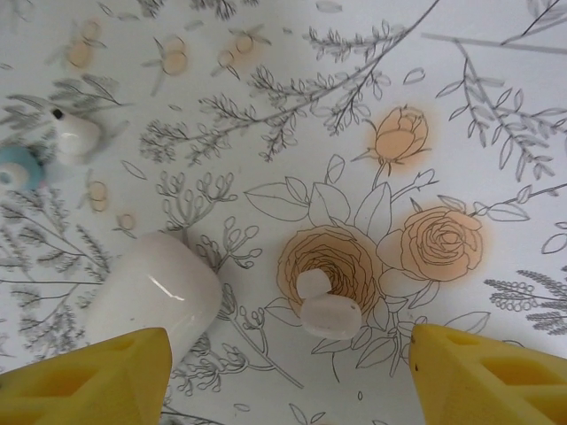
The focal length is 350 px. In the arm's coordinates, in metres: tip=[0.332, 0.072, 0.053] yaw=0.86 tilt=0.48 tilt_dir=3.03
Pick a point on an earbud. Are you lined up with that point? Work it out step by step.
Earbud: at (80, 135)
Spot straight below the gripper: (311, 311)
Offset right in the image ≈ -0.095 m
Offset up in the image ≈ 0.067 m
Image right, in the arm's axes = (cos(yaw), sin(yaw)) = (cos(0.86), sin(0.86)) = (0.652, 0.758)
Image up, in the arm's axes = (-sin(yaw), cos(yaw)) = (-0.758, 0.652)
Move = offset right · image right + offset up · image up = -0.095 · (0.652, 0.758) + 0.067 · (-0.758, 0.652) = (-0.113, -0.028) m
Target = tip + move = (0.332, 0.072) + (-0.113, -0.028) = (0.219, 0.044) m
Distance to move = √((-0.113)² + (-0.028)²) = 0.116 m
Lined up (within 0.02 m)? 0.116 ≥ 0.02, so no
